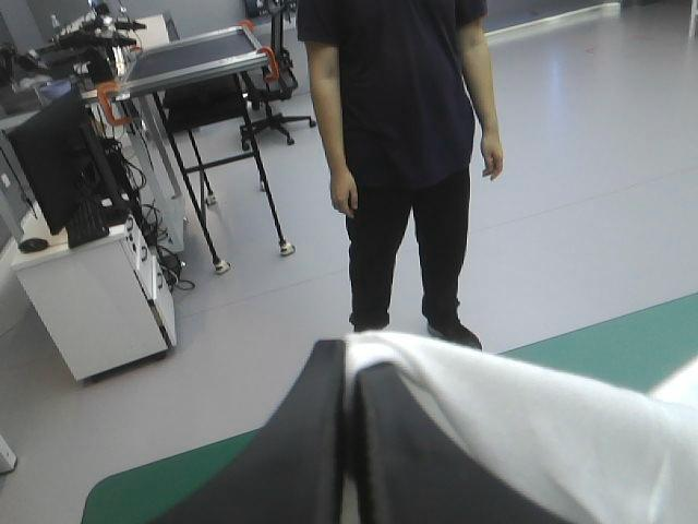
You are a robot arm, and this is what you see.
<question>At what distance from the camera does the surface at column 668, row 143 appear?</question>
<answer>around 310.3 cm</answer>
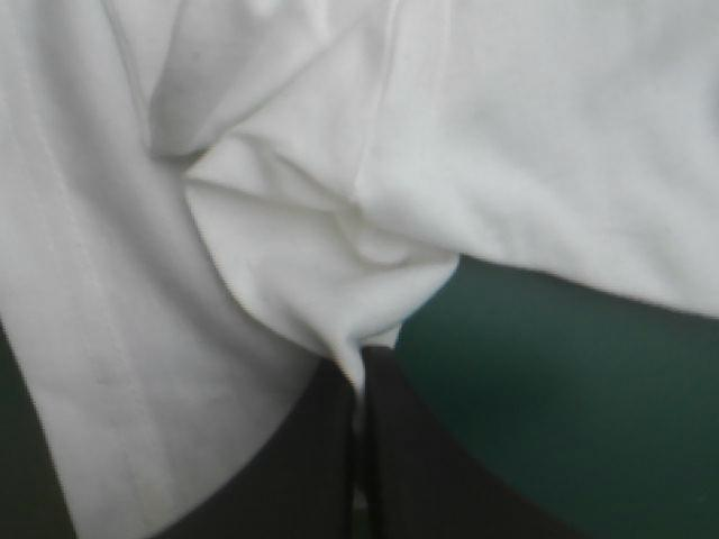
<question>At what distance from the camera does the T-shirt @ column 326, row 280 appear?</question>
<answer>around 11.6 cm</answer>
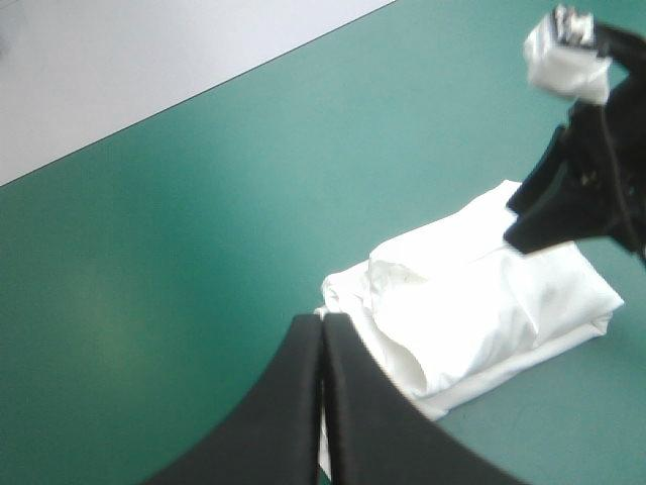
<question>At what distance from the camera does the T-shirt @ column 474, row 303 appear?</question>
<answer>around 40.3 cm</answer>
